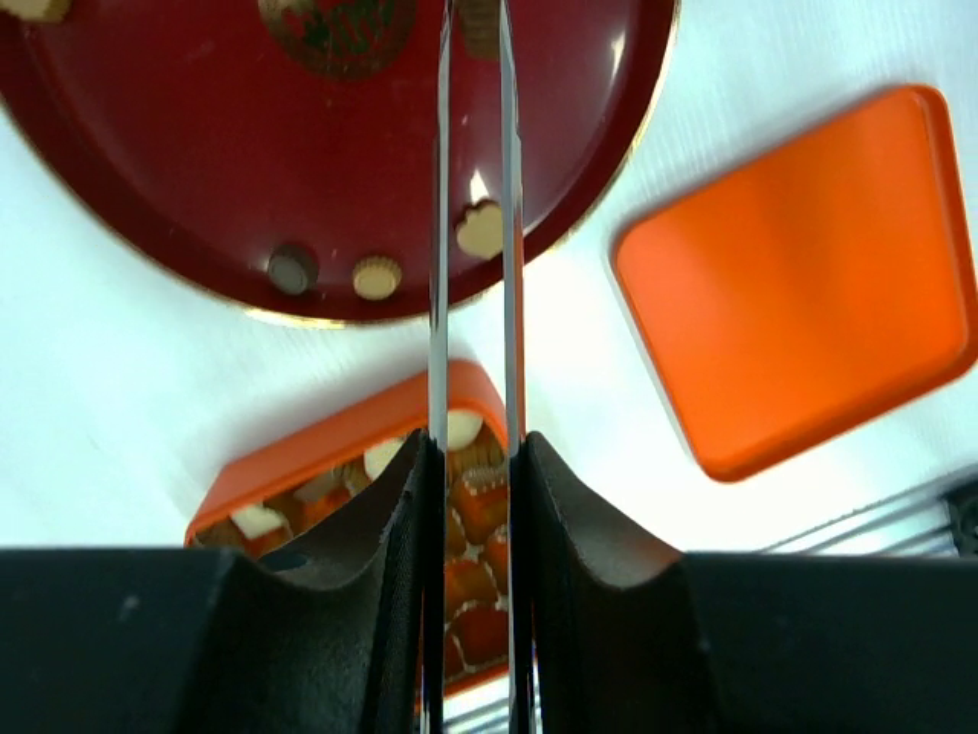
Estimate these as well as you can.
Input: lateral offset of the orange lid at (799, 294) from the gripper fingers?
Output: right by 185 mm
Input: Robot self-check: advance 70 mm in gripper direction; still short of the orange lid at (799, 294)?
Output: yes
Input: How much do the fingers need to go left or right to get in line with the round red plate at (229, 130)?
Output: left by 120 mm
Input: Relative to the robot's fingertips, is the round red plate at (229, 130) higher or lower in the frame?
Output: higher
